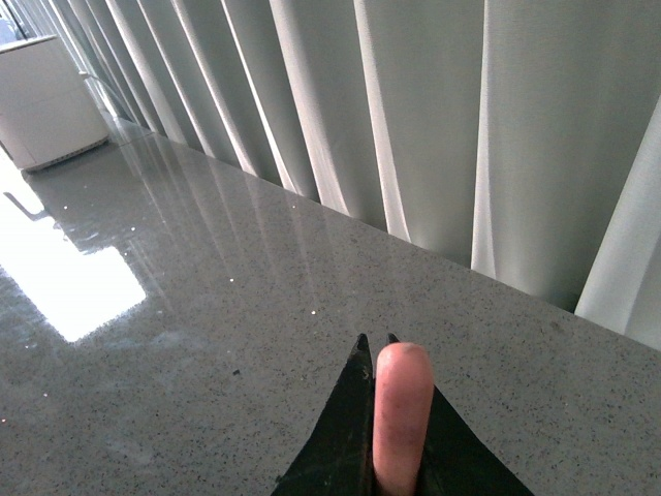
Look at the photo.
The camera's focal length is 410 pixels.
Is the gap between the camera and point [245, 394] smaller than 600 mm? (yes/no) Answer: Yes.
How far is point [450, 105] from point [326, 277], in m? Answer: Roughly 0.248 m.
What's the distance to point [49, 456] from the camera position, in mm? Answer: Roughly 397 mm.
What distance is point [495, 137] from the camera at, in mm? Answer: Roughly 349 mm.
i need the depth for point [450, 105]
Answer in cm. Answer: Roughly 40.6 cm.
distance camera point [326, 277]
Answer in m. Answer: Roughly 0.527 m.
